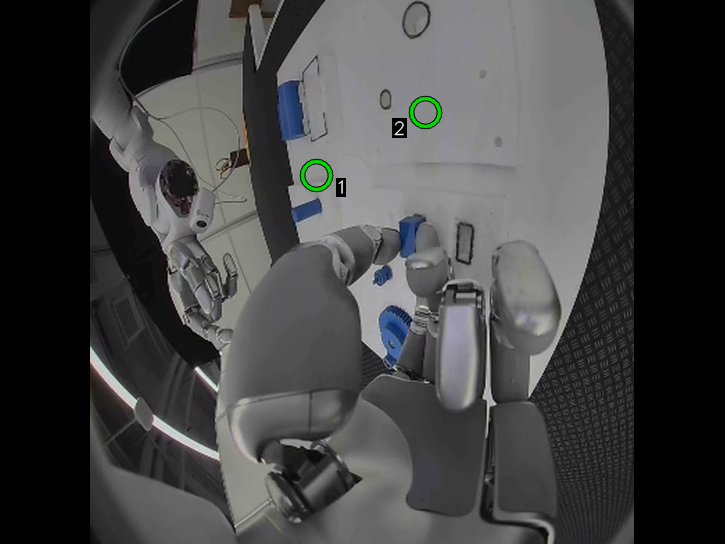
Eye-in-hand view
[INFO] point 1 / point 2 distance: 0.176 meters
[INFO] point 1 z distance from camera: 0.240 meters
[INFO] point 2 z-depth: 0.097 meters
